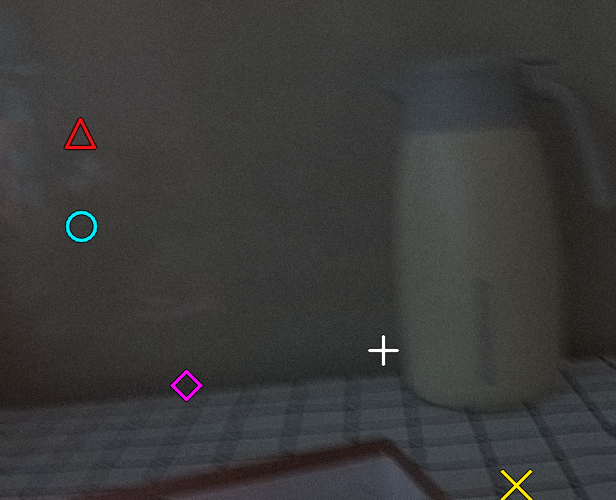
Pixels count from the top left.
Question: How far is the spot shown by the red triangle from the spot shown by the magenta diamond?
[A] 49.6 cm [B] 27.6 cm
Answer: B

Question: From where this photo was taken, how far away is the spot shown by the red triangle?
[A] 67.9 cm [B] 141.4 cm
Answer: A

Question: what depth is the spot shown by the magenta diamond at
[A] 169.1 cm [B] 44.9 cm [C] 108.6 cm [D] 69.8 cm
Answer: D

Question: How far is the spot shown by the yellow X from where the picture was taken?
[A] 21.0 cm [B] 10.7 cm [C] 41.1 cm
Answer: C

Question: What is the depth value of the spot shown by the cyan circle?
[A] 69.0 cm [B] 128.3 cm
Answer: A

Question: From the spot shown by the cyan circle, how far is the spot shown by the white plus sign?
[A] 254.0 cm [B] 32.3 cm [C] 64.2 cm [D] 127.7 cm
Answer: B

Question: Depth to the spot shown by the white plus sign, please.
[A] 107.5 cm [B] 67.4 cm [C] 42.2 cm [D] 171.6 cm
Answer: B

